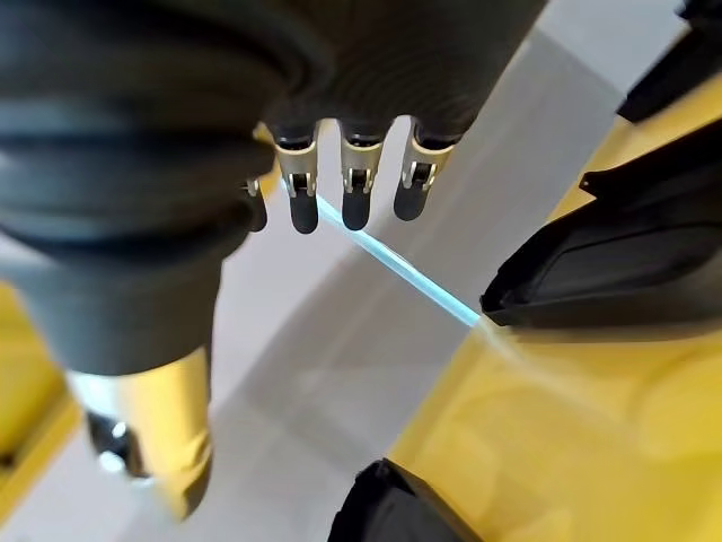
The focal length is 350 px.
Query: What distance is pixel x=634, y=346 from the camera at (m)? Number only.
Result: 0.20
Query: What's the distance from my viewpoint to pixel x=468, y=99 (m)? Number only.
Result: 0.08
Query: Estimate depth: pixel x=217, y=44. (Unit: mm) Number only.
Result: 45
